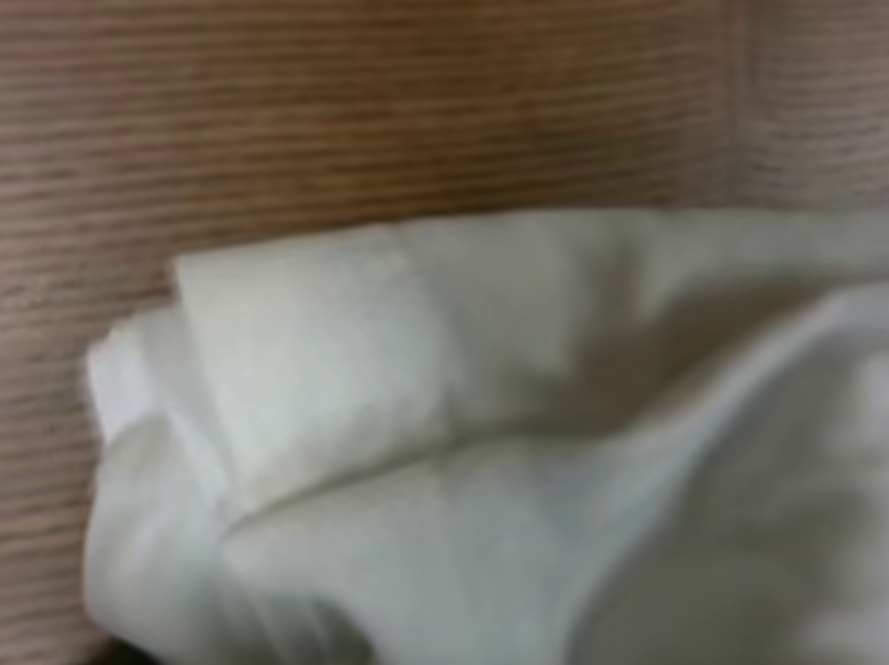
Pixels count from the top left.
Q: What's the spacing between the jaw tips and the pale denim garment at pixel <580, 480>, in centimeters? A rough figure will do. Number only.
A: 3
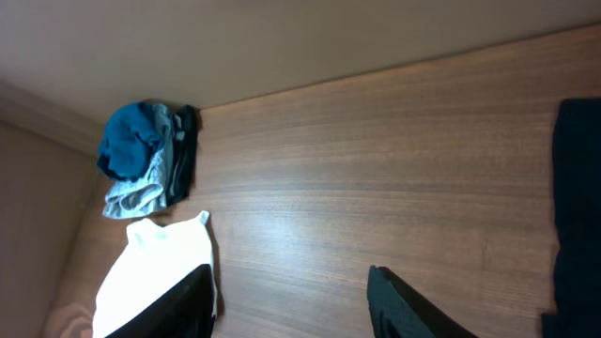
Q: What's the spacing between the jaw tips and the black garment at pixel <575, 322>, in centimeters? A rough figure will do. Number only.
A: 40
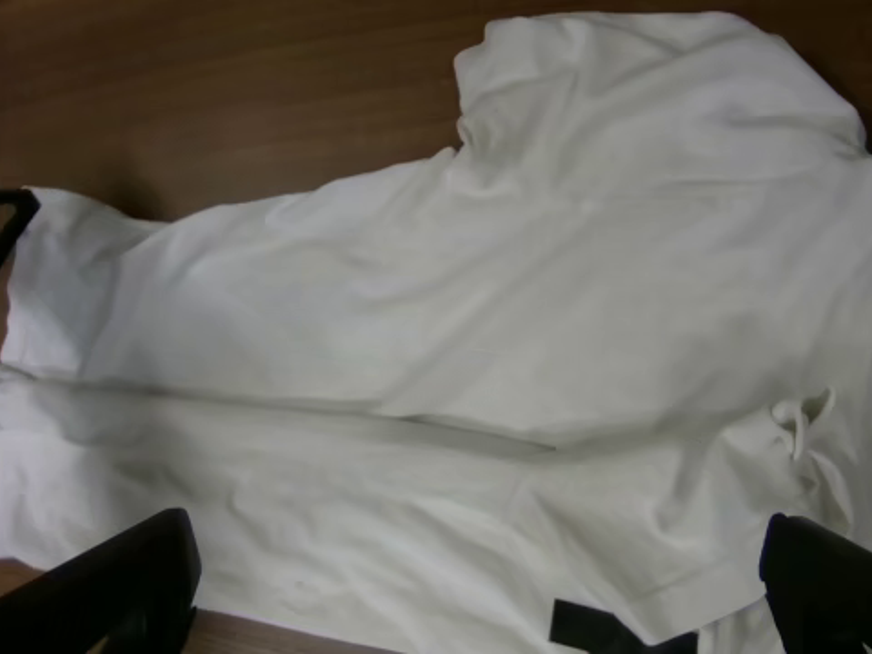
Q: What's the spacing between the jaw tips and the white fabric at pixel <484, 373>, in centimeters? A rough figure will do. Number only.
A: 25
